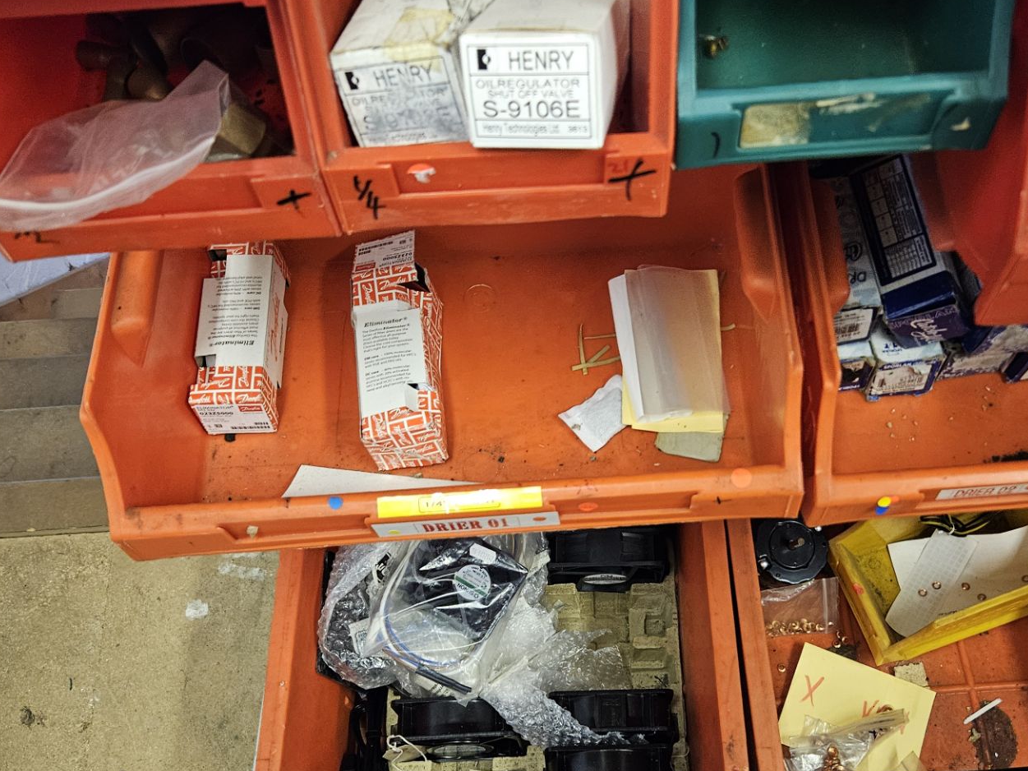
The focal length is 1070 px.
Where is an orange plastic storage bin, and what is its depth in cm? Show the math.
Location: (481, 384)
Opposite edges: (89, 434), (790, 339)
Apparent size = sqrt((790 - 89)^2 + (434 - 339)^2) = 707 px
Actual size ≈ 40.0 cm
Depth = focal length * actual size / apparent size = 1070 * 40.0 / 707 = 60.5 cm
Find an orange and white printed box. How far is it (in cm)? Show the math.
Location: (399, 353)
Opposite edges: (386, 240), (408, 468)
Apparent size = sqrt((408 - 386)^2 + (468 - 240)^2) = 229 px
Actual size ≈ 12.7 cm
Depth = focal length * actual size / apparent size = 1070 * 12.7 / 229 = 59.3 cm
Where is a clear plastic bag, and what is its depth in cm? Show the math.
Location: (461, 633)
Opposite edges: (331, 583), (628, 684)
Apparent size = sqrt((628 - 331)^2 + (684 - 583)^2) = 314 px
Actual size ≈ 20.6 cm
Depth = focal length * actual size / apparent size = 1070 * 20.6 / 314 = 70.2 cm
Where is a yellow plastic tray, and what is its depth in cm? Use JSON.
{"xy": [970, 620], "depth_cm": 76.1}
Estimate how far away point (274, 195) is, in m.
0.45
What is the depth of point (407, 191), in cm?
46.4
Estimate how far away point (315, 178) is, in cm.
44.7
